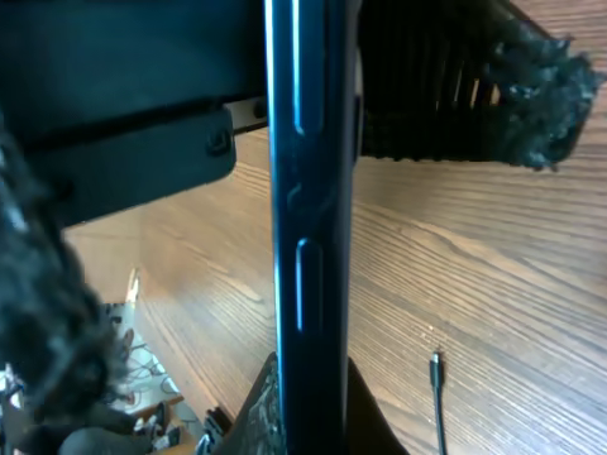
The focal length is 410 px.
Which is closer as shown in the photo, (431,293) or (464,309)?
(464,309)

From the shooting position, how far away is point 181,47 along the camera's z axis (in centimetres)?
10.3

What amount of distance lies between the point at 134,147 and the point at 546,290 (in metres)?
0.282

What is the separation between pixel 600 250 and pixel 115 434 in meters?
1.942

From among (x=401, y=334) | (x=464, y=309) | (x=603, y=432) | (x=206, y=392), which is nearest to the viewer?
(x=603, y=432)

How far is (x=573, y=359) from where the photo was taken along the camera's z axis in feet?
0.865

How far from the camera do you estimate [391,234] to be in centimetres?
38.4

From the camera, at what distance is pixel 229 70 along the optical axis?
0.112 meters

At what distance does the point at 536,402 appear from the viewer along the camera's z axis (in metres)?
0.280

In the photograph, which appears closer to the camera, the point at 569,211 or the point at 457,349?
the point at 569,211

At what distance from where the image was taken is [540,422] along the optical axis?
279 millimetres

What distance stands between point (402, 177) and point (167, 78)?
30.0cm

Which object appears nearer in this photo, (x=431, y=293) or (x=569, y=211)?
(x=569, y=211)

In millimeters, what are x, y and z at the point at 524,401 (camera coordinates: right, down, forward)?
(160, 126, 287)

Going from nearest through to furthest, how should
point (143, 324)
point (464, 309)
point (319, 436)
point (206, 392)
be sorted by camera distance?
point (319, 436) → point (464, 309) → point (206, 392) → point (143, 324)

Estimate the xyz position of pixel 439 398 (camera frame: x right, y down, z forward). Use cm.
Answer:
(11.5, 14.5, 34.0)

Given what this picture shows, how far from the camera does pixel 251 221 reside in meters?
0.571

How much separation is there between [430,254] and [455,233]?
30 mm

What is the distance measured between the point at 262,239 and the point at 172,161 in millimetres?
441

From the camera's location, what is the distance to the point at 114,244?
875mm

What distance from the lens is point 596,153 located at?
0.257 meters

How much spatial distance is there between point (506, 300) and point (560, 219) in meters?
0.071

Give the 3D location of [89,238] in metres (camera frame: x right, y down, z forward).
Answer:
(-0.430, 0.022, 0.846)
